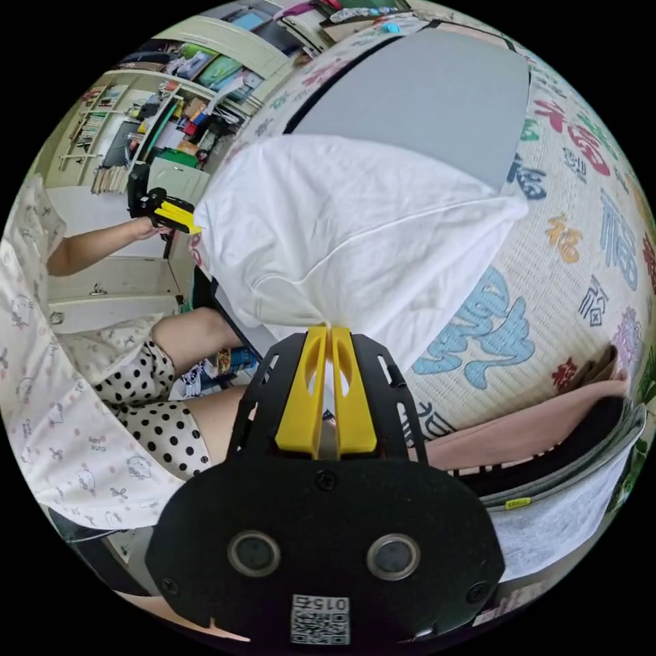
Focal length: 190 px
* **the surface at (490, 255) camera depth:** 21 cm
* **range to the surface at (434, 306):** 25 cm
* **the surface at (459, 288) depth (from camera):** 23 cm
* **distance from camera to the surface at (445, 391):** 26 cm
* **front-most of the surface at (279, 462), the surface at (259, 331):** the surface at (279, 462)
